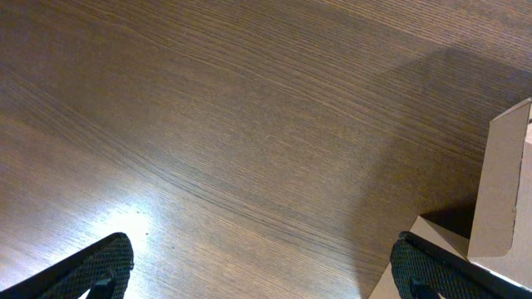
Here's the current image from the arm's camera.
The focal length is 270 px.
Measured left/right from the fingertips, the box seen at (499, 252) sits 158 mm right.
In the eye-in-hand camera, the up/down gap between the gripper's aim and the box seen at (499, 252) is 68 mm down.
